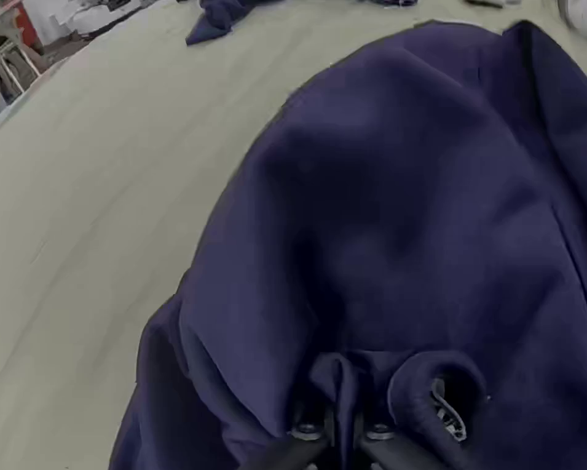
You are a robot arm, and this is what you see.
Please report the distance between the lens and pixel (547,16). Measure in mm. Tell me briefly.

Along the camera's viewing axis, pixel (547,16) is 345 mm out.

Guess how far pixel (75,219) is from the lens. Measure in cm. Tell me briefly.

From where the picture was taken, pixel (75,219) is about 23.4 cm away.

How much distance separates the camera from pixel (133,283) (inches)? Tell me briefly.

Relative to the camera, pixel (133,283) sits at a depth of 7.3 in.

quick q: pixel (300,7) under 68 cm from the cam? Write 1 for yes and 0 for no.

1

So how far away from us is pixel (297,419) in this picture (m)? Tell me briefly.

The depth of pixel (297,419) is 0.088 m.

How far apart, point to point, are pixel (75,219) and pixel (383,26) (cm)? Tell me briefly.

The actual distance between pixel (75,219) and pixel (383,26) is close to 35.0 cm.

